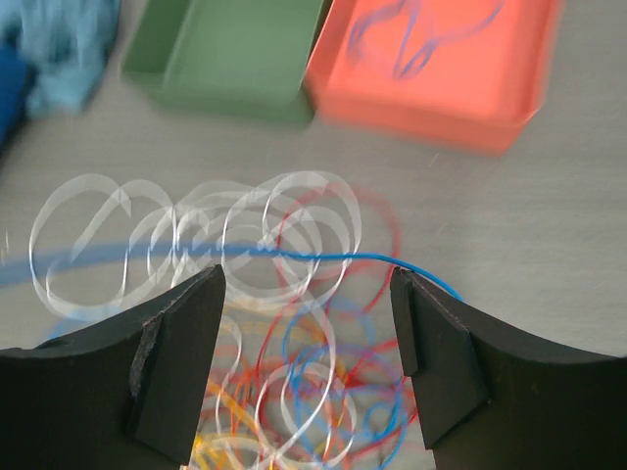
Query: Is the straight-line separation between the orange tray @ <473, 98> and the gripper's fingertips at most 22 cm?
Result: No.
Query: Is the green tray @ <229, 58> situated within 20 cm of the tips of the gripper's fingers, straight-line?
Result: No.
